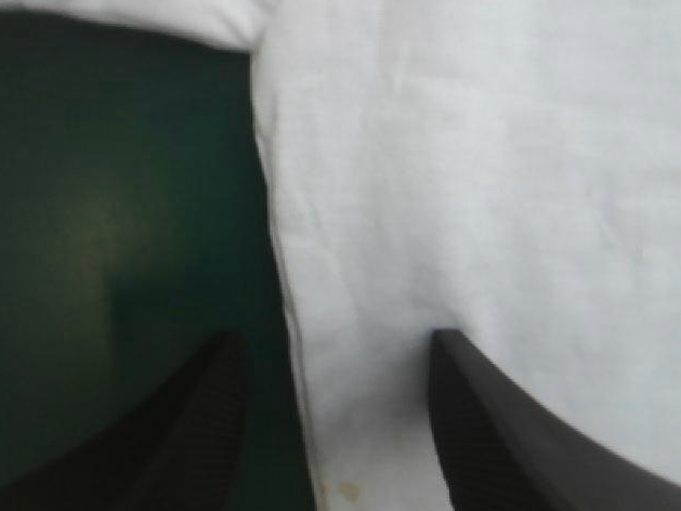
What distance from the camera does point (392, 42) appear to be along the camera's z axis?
0.10m

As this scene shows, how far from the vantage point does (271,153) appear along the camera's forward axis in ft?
0.35

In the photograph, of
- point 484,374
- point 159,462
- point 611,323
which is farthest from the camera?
point 611,323

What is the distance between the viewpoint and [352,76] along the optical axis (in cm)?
10.4

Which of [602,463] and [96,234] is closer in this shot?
[602,463]

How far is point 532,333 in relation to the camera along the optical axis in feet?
0.40

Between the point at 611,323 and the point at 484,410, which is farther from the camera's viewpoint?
the point at 611,323

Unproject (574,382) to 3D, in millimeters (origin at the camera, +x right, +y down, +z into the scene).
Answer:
(53, 29, 126)

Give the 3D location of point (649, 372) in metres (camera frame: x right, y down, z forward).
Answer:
(0.070, 0.027, 0.125)

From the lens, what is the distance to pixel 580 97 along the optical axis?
0.11m

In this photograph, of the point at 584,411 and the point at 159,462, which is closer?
the point at 159,462

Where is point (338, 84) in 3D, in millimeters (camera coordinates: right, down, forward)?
(0, -34, 105)

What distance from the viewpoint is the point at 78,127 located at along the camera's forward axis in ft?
0.35

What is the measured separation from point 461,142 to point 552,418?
55 millimetres

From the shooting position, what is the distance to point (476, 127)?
4.27 inches

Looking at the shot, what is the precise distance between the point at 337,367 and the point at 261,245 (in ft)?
0.11

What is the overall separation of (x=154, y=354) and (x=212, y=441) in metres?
0.03

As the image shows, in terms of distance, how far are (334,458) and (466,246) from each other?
2.29 inches

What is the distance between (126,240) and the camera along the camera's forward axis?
0.371 ft

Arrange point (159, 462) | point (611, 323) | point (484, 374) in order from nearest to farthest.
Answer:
point (159, 462), point (484, 374), point (611, 323)

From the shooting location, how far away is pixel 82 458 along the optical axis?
2.81 inches

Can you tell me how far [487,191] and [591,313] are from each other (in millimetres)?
37

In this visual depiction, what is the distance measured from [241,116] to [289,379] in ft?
0.19
